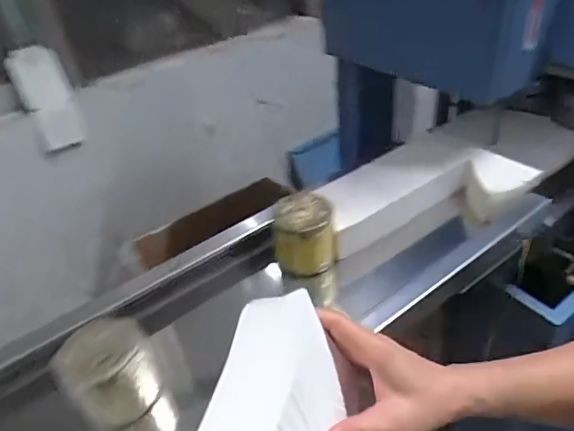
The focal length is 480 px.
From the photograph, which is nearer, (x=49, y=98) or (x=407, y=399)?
(x=407, y=399)

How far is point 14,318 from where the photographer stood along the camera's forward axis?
1.463 meters

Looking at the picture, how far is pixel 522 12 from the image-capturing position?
66.7 centimetres

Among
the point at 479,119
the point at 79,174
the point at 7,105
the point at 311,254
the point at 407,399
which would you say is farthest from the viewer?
the point at 79,174

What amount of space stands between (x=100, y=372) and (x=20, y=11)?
3.666 feet

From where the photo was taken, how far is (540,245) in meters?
0.839

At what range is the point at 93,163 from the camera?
151.0cm

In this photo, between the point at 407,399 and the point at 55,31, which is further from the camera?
the point at 55,31

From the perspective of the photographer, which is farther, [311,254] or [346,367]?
[311,254]

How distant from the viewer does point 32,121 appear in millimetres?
1308

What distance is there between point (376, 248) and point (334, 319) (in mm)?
410

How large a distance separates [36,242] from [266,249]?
963 mm

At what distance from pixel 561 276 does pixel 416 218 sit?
12.27 inches

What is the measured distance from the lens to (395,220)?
0.772m

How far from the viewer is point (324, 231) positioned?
0.704 meters

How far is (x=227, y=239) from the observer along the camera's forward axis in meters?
0.762

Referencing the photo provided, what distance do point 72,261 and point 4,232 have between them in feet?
0.674

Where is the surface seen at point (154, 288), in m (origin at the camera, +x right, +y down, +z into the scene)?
(-0.205, 0.113, 0.734)

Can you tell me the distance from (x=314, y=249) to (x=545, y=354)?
1.164ft

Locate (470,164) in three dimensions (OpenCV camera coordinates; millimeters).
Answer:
(324, -91, 847)

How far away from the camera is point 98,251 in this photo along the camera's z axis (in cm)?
149.1

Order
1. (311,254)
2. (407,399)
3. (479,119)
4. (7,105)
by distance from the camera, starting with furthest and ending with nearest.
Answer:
(7,105), (479,119), (311,254), (407,399)

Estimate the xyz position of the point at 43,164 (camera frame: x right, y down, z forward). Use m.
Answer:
(-0.694, -0.146, 1.356)
